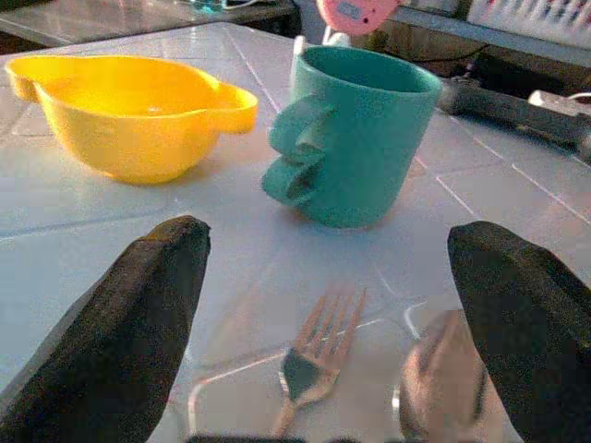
how wide the yellow bowl is?
Answer: 11.2 centimetres
What would the mug measure tip to tip?
Answer: 10.8 centimetres
Estimate how far from the lens the fork is.
Answer: 15.3 centimetres
